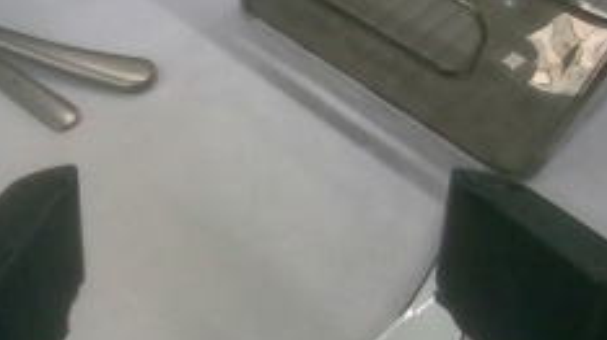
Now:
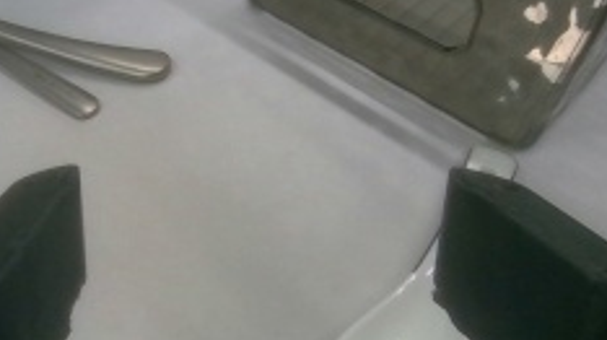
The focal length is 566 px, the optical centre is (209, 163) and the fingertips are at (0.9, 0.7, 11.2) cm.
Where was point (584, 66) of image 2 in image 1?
[594, 97]
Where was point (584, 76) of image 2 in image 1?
[593, 105]
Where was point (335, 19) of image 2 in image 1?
[331, 31]
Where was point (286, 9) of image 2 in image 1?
[280, 17]
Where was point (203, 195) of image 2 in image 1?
[185, 219]
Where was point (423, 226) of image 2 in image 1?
[415, 263]
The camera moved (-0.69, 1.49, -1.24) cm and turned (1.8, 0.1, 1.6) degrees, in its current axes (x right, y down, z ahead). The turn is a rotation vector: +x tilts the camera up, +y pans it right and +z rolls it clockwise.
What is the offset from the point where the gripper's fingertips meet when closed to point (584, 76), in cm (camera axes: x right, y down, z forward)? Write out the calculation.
Same point in image 1: (593, 105)
Lens distortion: small
Corrected for the turn = (593, 105) rotated by (-1.8, -0.1, -1.6) degrees = (589, 112)
Shift in y = 112 - 76 = 36 px
Pixels from centre = 112 - 163 = -51 px
Depth = (focal length * move down - pixels from centre * move ahead) / shift = (566 * 1.49 - (-51) * (-1.24)) / 36 = (843.34 - 63.24) / 36 = 780.1 / 36 = 21.7 cm
Right of the camera = (x - centre x) * depth / focal length = (584 - 209) * 21.7 / 566 = 14.4 cm
Down from the camera = (y - centre y) * depth / focal length = (76 - 163) * 21.7 / 566 = -3.3 cm
Offset = (right, down, depth) - fingertips = (14.4, -3.3, 21.7) - (0.9, 0.7, 11.2) = (13.5, -4.0, 10.5) cm
Would closing now pinch that exact spot? no
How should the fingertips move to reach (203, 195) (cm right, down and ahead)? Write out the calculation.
Same point in image 1: (185, 219)
Lens distortion: small
Corrected for the turn = (185, 219) rotated by (-1.8, -0.1, -1.6) degrees = (186, 238)
Shift in y = 238 - 195 = 43 px
Pixels from centre = 238 - 163 = 75 px
Depth = (focal length * move down - pixels from centre * move ahead) / shift = (566 * 1.49 - 75 * (-1.24)) / 43 = (843.34 - (-93)) / 43 = 936.34 / 43 = 21.8 cm
Right of the camera = (x - centre x) * depth / focal length = (203 - 209) * 21.8 / 566 = -0.2 cm
Down from the camera = (y - centre y) * depth / focal length = (195 - 163) * 21.8 / 566 = 1.2 cm
Offset = (right, down, depth) - fingertips = (-0.2, 1.2, 21.8) - (0.9, 0.7, 11.2) = (-1.1, 0.5, 10.6) cm
Would closing now pinch that exact spot? no
